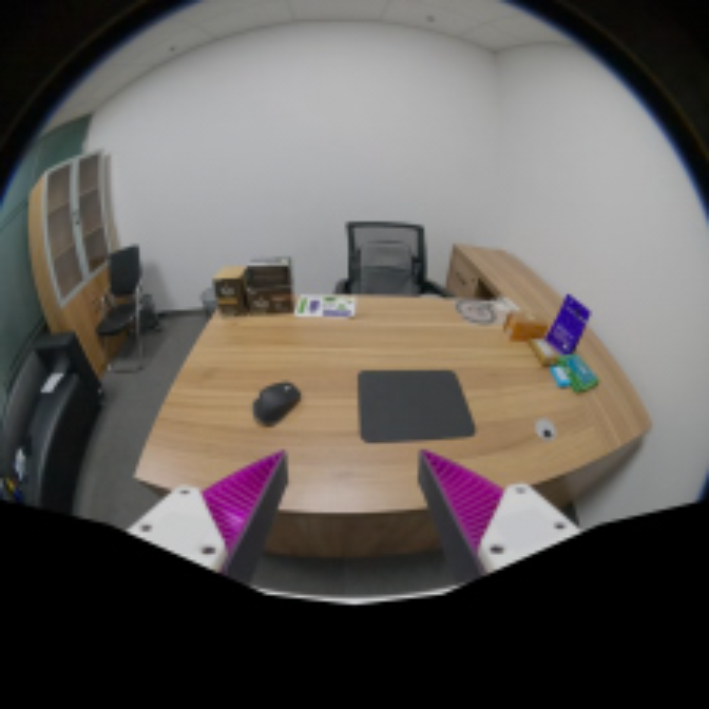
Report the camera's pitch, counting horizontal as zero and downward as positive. 40°
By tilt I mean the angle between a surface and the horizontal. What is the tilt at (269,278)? 87°
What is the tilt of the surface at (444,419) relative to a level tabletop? 1°
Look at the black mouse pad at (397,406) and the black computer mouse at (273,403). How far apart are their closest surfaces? 12.7 cm
